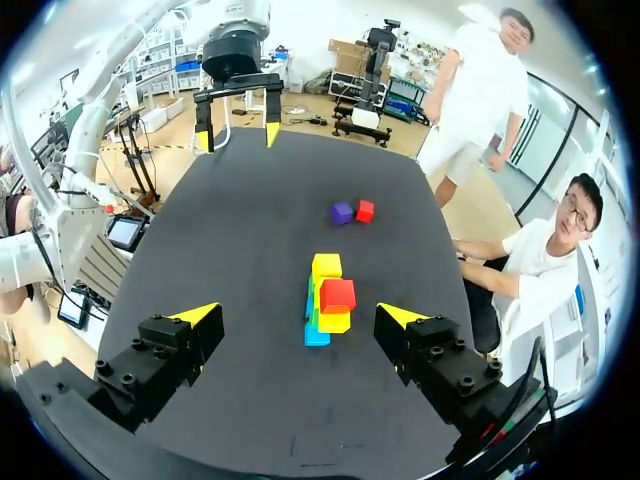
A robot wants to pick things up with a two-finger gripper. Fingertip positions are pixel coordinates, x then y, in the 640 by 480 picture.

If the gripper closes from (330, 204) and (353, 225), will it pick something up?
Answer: Yes

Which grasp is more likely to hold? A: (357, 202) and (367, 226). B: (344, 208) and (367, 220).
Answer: A

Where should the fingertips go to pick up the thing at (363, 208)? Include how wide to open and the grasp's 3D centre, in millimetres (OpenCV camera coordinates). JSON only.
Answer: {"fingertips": [[351, 210], [375, 216]], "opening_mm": 53, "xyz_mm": [118, -41, 428]}

